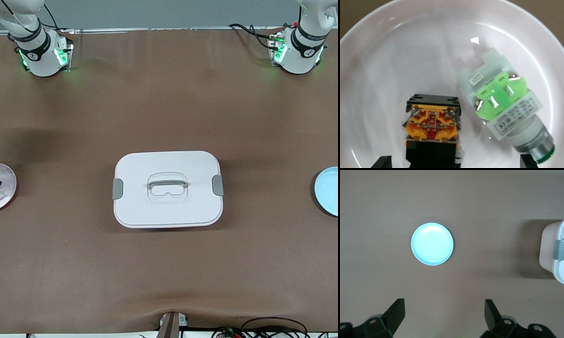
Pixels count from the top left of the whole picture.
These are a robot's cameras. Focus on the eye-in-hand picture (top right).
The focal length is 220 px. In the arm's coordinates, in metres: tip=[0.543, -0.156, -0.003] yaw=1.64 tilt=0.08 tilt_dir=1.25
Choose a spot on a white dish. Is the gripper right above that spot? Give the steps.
White dish: pixel (358, 68)
Going straight down, the gripper lands at: (456, 158)
Error right in the picture ≈ -0.066 m
Error up in the picture ≈ 0.071 m
Picture right, in the arm's axes = (cos(yaw), sin(yaw)) = (cos(1.64), sin(1.64)) = (-0.069, 0.998)
Picture up, in the arm's axes = (-sin(yaw), cos(yaw)) = (-0.998, -0.069)
Move = error right × picture right + error up × picture up = -0.066 × (-0.069, 0.998) + 0.071 × (-0.998, -0.069) = (-0.066, -0.071) m
Goal = tip + move = (0.543, -0.156) + (-0.066, -0.071) = (0.477, -0.227) m
Length of the move = √((-0.066)² + (-0.071)²) = 0.097 m
Lined up (within 0.02 m)? 0.097 ≥ 0.02, so no
